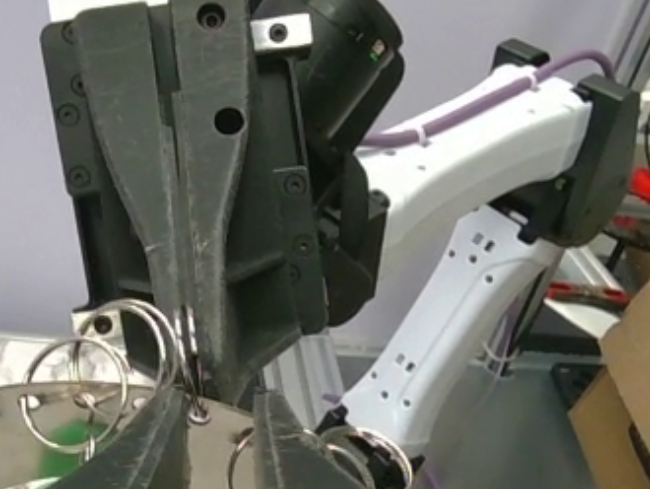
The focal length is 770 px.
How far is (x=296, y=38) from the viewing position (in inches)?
9.22

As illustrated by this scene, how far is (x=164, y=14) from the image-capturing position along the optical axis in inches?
8.61

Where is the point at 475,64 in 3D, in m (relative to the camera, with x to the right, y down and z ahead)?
(0.144, -0.173, 0.781)

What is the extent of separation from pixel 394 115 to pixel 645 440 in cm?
38.7

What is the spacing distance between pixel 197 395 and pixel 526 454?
29.65 inches

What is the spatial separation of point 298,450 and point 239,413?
46mm

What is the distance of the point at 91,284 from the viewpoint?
239 mm

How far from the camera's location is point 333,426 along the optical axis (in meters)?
0.601

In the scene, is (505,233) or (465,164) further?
(505,233)

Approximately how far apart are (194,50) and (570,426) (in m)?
0.794

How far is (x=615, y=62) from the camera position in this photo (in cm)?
78.5

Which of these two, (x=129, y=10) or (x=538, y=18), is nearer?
(x=129, y=10)

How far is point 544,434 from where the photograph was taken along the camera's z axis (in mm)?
872

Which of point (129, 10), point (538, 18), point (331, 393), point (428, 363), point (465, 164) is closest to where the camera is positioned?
point (129, 10)

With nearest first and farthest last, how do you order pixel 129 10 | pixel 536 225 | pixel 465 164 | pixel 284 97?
pixel 129 10, pixel 284 97, pixel 465 164, pixel 536 225

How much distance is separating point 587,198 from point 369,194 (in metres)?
0.187

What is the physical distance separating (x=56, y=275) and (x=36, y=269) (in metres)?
0.022

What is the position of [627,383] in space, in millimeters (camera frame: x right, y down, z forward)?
(293, 136, 770)

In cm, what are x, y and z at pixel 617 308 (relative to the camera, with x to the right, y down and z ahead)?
(41.3, 9.3, 113.3)

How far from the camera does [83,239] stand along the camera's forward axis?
0.772ft

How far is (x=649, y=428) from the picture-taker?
0.718m

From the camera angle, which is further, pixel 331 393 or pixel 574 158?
pixel 331 393

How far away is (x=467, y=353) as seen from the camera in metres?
0.579
